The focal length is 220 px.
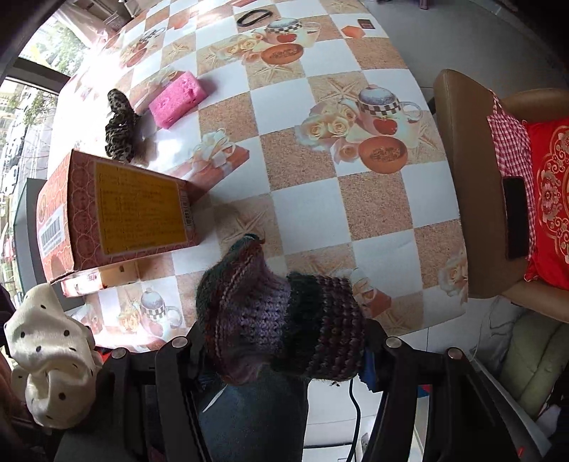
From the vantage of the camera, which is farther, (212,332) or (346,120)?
(346,120)

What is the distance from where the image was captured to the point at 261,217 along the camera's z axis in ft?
0.70

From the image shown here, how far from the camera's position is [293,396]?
0.28 m

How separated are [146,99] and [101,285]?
264 mm

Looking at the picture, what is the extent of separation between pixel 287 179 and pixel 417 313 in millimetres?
193

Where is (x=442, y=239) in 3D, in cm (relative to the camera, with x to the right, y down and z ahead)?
(16.1, -0.3, 18.6)

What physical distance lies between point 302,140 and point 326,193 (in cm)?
6.0

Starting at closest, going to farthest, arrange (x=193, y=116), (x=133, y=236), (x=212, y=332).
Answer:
(x=212, y=332)
(x=133, y=236)
(x=193, y=116)

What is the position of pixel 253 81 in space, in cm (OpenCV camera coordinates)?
(-3.9, -18.8, 20.2)

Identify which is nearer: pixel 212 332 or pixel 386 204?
pixel 212 332

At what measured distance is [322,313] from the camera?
0.08m

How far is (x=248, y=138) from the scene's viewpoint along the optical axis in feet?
0.69

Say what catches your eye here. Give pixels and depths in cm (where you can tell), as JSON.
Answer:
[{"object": "thin black hair tie", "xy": [252, 17]}, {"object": "pink sponge", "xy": [177, 99], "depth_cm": 19.4}, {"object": "red embroidered cushion", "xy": [551, 198]}, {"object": "leopard-print scrunchie", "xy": [118, 124], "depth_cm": 19.3}, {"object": "brown chair", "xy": [465, 184], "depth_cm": 27.7}, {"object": "dark phone", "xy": [515, 216]}]

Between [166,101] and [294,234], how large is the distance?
8.90 inches

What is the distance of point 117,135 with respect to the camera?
0.18 m

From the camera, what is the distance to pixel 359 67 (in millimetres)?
183

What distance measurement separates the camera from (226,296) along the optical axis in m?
0.08

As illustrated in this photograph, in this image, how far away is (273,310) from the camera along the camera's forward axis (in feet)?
0.27
